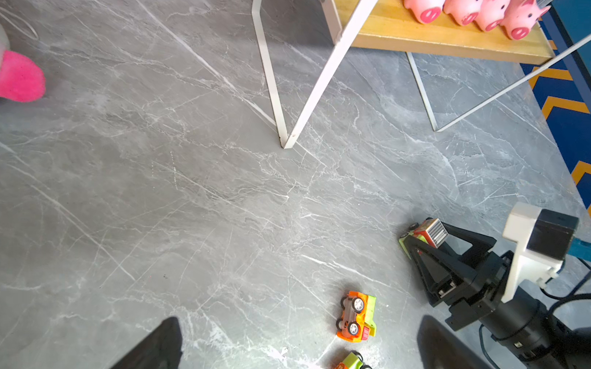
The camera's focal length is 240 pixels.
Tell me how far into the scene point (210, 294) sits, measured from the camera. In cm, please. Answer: about 24.0 cm
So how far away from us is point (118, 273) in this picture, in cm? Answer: about 22.3 cm
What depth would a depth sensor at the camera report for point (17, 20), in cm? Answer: about 25.9 cm
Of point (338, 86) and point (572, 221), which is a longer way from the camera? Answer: point (338, 86)
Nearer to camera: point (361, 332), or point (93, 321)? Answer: point (93, 321)
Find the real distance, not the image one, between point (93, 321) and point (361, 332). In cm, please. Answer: about 24.5 cm
